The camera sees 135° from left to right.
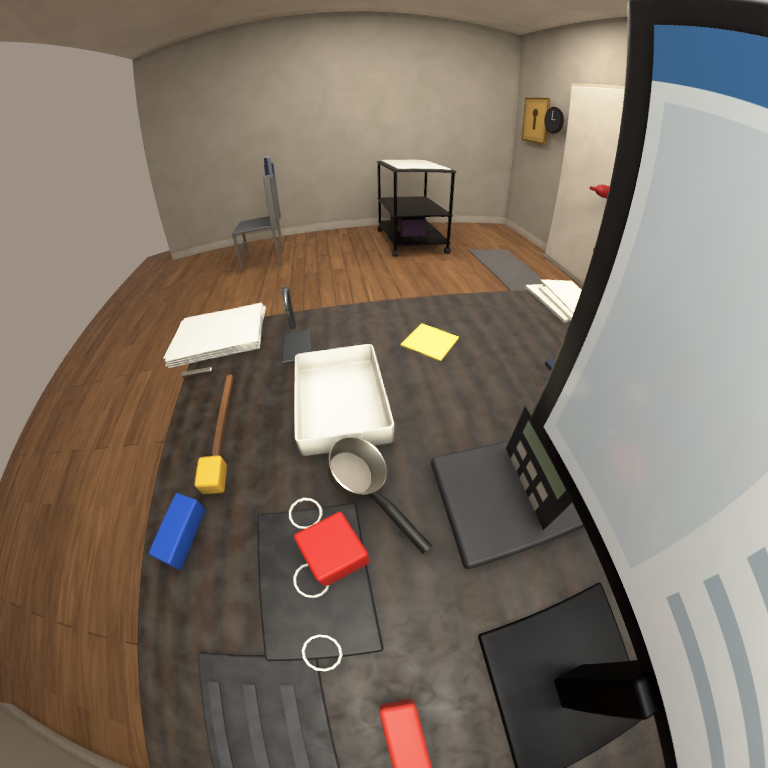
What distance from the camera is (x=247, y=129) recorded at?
2732 mm

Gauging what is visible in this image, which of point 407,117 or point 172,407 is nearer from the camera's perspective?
point 172,407

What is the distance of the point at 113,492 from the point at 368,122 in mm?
4226

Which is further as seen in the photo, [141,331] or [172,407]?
[141,331]

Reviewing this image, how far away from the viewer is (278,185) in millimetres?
3324

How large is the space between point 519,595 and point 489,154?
4677 millimetres

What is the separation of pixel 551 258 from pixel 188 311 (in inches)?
151.14

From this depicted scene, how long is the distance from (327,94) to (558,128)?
2.562 meters

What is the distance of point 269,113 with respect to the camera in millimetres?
2661

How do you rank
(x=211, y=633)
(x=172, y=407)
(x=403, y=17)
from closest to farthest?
(x=211, y=633) → (x=172, y=407) → (x=403, y=17)

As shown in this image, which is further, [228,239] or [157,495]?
[228,239]

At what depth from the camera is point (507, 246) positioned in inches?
136.28

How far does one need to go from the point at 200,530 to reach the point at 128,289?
408.4 centimetres

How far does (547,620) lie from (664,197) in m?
0.557

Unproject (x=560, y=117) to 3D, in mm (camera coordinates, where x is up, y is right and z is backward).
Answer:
(2767, 1833, -2240)

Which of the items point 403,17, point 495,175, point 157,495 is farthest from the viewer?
point 495,175

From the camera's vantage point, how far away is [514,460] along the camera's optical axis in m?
0.567

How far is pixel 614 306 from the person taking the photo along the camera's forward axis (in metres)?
0.226

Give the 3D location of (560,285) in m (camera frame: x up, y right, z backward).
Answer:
(0.382, 0.684, -1.102)

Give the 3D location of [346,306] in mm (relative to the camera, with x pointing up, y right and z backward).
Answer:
(248, -120, -1023)

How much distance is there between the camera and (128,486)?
4.292 ft

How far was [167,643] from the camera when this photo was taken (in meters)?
0.337

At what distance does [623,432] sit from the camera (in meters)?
0.233
